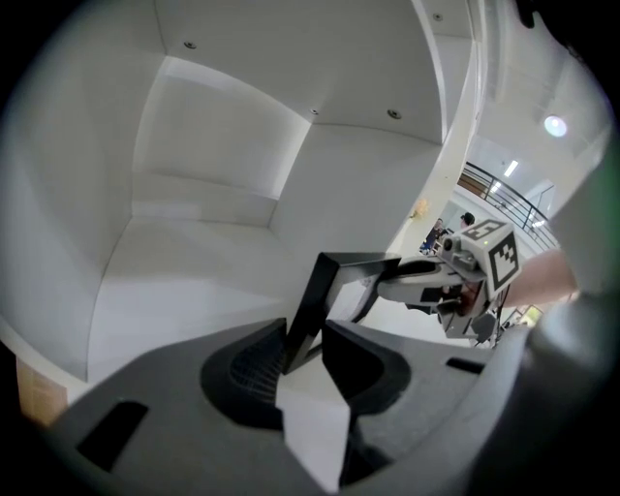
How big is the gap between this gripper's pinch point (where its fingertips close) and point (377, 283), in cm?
8.3

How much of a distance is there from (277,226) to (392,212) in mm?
221

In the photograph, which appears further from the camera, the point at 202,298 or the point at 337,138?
the point at 337,138

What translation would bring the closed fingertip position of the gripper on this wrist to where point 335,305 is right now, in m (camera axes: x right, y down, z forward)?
(0.012, -0.009, -0.003)

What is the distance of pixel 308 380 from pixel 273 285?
115 millimetres

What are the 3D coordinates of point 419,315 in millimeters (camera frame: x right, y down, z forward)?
(278, 171, 298)

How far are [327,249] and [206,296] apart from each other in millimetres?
162

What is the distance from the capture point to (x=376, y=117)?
12.6 centimetres

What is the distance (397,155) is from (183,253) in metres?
0.282

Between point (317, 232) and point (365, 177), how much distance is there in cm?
10.5

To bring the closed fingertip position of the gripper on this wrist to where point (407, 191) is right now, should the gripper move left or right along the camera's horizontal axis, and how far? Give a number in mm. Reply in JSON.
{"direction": "right", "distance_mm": 97}

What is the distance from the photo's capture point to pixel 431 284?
0.130m

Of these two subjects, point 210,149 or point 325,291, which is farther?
point 210,149

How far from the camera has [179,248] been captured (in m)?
0.150

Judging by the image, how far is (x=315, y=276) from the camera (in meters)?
0.095

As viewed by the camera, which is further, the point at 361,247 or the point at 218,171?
the point at 218,171

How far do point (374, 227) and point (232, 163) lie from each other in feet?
0.820

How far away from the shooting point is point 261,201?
0.919 ft

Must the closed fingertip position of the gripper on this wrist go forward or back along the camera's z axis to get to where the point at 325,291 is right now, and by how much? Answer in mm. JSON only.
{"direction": "back", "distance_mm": 20}

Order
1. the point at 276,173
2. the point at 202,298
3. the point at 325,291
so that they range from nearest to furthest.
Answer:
the point at 325,291 < the point at 202,298 < the point at 276,173

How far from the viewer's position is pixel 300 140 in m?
0.261

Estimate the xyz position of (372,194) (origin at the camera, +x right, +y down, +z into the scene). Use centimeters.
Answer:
(7.6, -6.5, 16.3)

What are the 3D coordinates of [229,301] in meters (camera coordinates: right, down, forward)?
(-0.082, 0.055, 0.134)

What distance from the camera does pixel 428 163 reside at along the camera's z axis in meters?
0.115

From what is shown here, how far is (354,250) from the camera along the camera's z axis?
182mm

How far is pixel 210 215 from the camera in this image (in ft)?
0.755

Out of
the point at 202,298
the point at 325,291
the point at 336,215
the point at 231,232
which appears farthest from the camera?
the point at 231,232
